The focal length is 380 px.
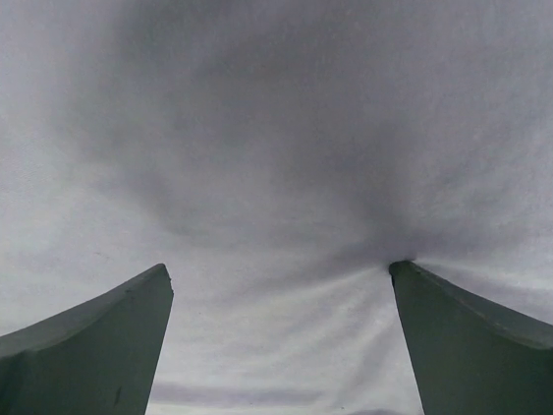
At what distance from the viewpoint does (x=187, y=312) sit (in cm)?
19.1

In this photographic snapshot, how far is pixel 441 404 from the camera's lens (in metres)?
0.102

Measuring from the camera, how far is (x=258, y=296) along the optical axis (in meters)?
0.174

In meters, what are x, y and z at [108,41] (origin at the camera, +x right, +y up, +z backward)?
(-0.051, 0.051, -0.119)

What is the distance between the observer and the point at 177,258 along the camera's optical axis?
0.562 feet

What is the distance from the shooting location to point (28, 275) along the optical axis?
203mm

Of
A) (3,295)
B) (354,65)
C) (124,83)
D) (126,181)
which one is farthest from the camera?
(3,295)

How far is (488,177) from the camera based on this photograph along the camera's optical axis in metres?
0.115

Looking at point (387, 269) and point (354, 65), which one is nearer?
point (354, 65)

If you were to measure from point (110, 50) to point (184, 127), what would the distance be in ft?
0.103

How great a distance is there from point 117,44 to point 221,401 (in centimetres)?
21.8

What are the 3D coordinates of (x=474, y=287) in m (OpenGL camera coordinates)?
(0.076, -0.031, -0.141)

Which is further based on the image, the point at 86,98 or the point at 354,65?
the point at 86,98

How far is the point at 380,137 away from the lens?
0.382 ft

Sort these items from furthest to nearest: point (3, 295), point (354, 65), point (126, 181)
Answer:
point (3, 295) > point (126, 181) > point (354, 65)

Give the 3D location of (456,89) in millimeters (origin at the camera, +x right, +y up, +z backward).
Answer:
(49, 32, -103)

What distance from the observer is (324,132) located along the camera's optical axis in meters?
0.120

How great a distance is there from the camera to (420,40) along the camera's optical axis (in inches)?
3.87

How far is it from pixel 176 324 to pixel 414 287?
0.128 m

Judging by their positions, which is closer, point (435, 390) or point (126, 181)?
point (435, 390)

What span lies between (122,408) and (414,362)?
0.301ft

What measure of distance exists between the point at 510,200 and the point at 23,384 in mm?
134
